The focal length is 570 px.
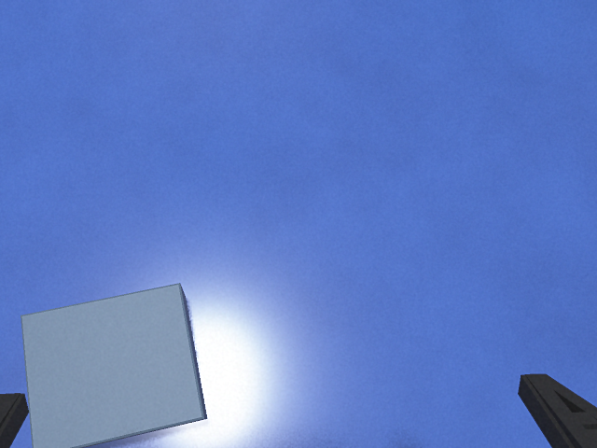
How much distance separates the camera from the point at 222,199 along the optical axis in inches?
11.18

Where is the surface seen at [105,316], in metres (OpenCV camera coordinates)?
(-0.079, 0.038, 0.231)

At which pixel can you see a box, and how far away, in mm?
(111, 369), 224 mm

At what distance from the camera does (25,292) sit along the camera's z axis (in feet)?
0.850

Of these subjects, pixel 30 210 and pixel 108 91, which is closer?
pixel 30 210

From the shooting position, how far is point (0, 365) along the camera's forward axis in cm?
24.8

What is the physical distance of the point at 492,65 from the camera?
1.071 ft

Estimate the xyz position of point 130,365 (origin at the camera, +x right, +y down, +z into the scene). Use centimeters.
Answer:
(-6.7, 5.6, 22.6)

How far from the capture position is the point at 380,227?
0.945ft

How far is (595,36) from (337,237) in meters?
0.198

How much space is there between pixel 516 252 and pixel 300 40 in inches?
6.31

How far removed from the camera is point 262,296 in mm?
270

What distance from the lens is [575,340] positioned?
280mm

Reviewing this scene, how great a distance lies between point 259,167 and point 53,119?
0.358ft

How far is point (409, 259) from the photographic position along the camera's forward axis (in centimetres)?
28.4

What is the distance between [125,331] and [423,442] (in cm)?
13.9
